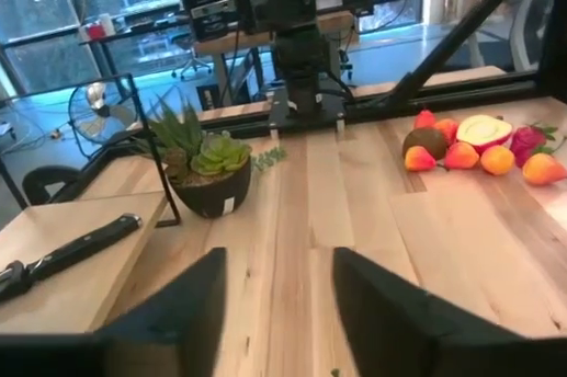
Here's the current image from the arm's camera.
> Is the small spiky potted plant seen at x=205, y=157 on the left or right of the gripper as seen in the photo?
From what I can see, left.
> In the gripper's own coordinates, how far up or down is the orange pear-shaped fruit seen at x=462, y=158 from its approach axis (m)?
You'd move 0.037 m down.
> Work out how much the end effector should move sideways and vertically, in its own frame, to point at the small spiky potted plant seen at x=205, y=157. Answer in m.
Move the gripper 0.066 m left and 0.037 m down.
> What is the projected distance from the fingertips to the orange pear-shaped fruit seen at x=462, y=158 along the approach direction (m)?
I'd say 0.303 m.
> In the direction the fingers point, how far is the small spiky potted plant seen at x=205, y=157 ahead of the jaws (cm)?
That'd be 30.4 cm.
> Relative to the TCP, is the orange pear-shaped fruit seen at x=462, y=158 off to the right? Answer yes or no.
yes
